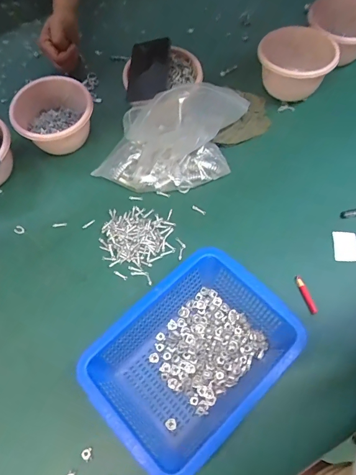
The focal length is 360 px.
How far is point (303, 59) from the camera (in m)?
0.710
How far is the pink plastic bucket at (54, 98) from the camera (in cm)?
70.9
